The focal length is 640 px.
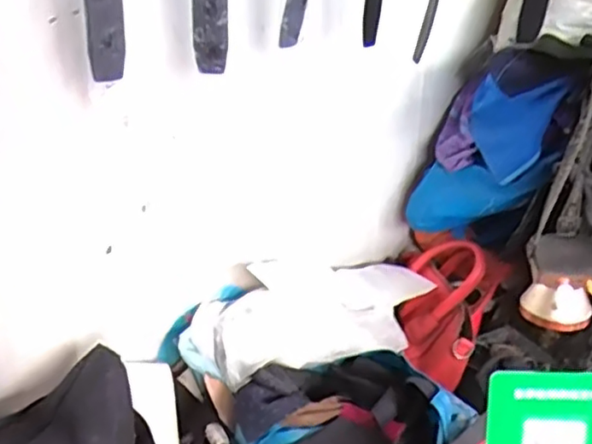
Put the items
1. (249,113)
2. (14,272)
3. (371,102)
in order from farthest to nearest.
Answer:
(371,102) → (249,113) → (14,272)

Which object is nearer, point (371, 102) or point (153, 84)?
point (153, 84)

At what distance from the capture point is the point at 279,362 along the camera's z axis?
79.8 cm

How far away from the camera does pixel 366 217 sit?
103.4cm

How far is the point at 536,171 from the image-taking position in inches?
32.97

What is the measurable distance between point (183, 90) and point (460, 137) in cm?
41.6

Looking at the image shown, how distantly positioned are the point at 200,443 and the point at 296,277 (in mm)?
251

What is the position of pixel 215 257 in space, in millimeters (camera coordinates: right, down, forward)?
(-112, 50, 888)

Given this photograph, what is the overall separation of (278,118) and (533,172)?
0.335 meters

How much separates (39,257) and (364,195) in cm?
50.6

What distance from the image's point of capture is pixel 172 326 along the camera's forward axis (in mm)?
859

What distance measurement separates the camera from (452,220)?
95.4 centimetres

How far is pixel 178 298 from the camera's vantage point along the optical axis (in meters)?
0.872

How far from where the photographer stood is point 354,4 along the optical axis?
2.560 feet

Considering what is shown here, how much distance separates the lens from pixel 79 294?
0.776m

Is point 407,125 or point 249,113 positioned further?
point 407,125

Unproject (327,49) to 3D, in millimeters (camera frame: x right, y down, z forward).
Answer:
(39, -215, 797)

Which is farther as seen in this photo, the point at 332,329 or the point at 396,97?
the point at 396,97

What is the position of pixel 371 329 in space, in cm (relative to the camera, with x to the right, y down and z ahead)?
(9.7, 13.9, 83.6)

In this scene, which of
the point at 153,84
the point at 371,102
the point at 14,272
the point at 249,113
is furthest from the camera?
the point at 371,102

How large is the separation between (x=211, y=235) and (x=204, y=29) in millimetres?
323

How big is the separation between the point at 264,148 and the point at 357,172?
18.1cm

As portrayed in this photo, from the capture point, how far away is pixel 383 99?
3.052 feet
